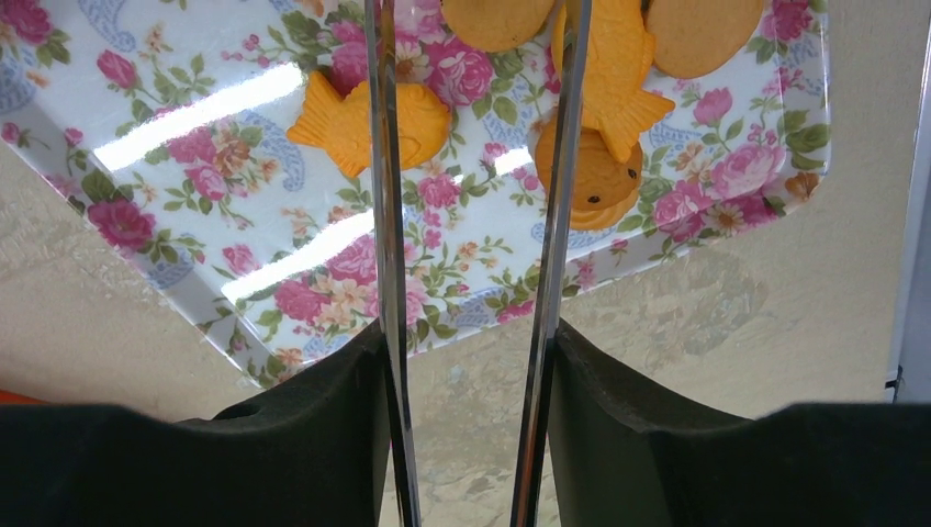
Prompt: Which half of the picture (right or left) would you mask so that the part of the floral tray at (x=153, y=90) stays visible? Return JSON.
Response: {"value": "right"}

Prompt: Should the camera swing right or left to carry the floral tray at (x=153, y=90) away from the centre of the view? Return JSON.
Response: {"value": "right"}

